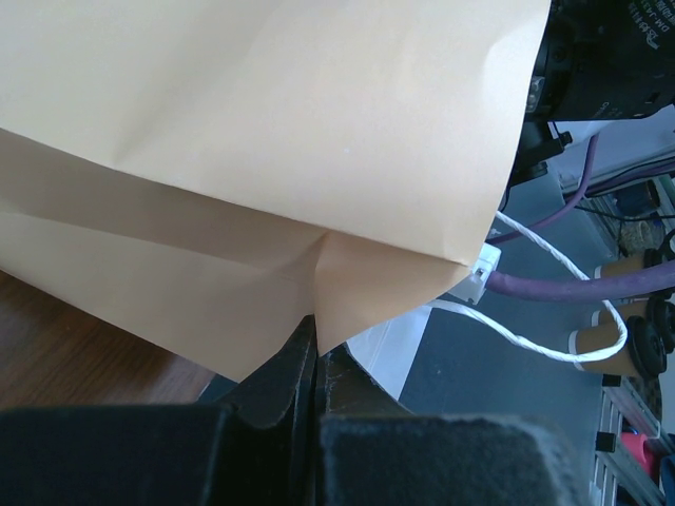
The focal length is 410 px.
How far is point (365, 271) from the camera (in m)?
0.103
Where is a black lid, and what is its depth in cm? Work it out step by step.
Location: (645, 345)
Edge pixels: (633, 316), (657, 376)
Size in the image = √((657 - 633)² + (376 - 316)²) = 65 px
Actual size ≈ 8.4 cm
Depth = focal length × actual size / size in the image = 410 × 8.4 / 65 = 53.0 cm
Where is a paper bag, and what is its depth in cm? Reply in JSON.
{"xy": [226, 171], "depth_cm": 9.2}
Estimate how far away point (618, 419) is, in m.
0.678
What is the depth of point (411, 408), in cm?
40.3
